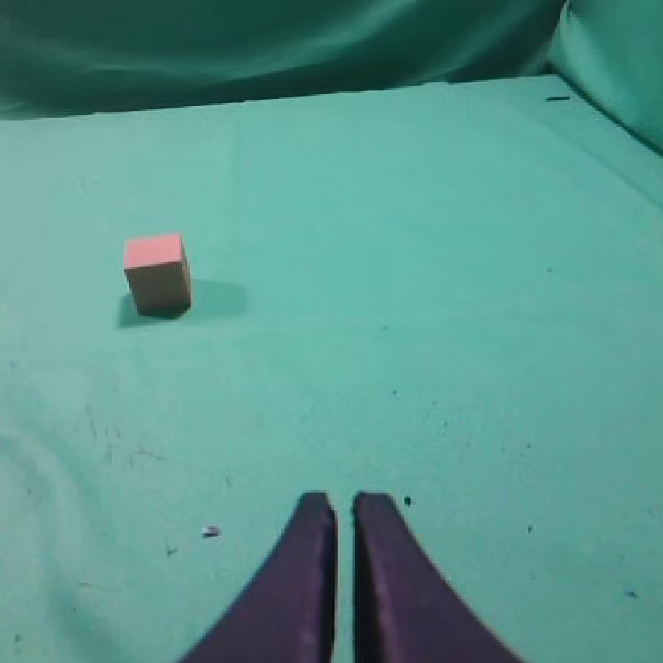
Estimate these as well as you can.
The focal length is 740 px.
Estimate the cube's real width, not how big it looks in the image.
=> 3.2 cm
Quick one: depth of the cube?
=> 39.4 cm
